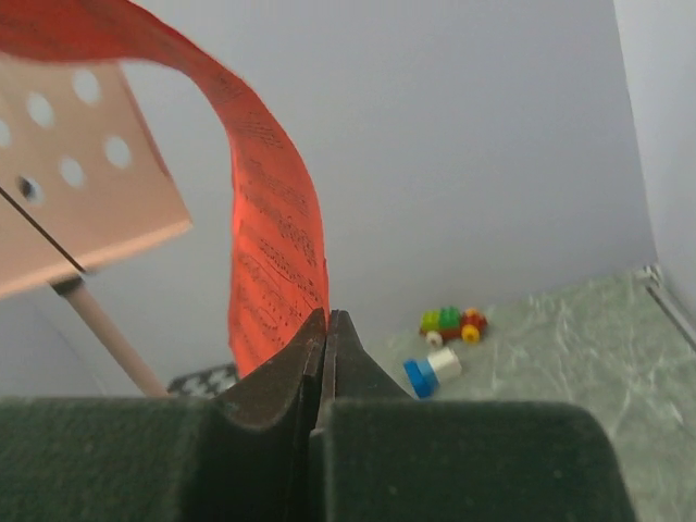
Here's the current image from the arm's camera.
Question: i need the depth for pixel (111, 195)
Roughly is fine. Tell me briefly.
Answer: I'd estimate 12 inches.

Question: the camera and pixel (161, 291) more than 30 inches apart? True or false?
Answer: true

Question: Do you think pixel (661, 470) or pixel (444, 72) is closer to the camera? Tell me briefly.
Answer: The nearer one is pixel (661, 470).

